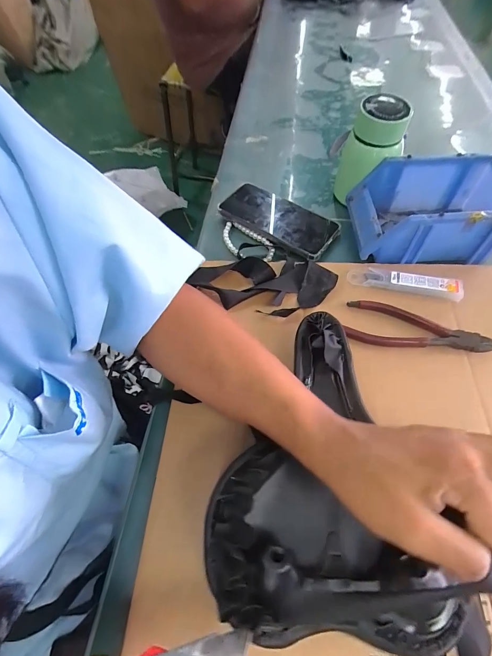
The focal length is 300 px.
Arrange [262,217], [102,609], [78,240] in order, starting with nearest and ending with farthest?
[78,240] < [102,609] < [262,217]

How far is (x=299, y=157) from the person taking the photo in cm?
55.3

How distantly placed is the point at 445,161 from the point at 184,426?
0.453 metres

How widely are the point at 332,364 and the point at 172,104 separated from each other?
2.249m

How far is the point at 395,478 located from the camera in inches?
5.80

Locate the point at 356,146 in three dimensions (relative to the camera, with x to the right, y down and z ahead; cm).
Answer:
(14.9, -23.9, 40.9)

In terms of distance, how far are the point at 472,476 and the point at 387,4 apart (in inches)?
65.05

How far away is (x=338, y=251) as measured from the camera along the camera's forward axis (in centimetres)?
42.6

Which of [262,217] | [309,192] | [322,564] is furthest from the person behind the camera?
[309,192]

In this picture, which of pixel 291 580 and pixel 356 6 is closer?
pixel 291 580

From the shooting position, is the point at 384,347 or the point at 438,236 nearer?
the point at 384,347

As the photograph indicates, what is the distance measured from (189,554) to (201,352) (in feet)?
0.553

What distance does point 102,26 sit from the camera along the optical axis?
203.7 centimetres

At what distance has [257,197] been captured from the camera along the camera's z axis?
17.86 inches

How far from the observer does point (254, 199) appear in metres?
0.450

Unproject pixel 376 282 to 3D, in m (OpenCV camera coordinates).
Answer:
(0.155, -0.052, 0.352)

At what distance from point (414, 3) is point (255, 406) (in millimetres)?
1602

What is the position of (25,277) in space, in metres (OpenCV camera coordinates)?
(-0.113, -0.025, 0.163)

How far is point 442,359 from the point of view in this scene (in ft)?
0.998

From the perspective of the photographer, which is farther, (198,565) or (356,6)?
(356,6)

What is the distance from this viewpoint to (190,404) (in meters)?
0.289

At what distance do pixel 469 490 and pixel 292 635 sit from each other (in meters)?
0.138

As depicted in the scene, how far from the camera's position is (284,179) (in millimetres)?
510
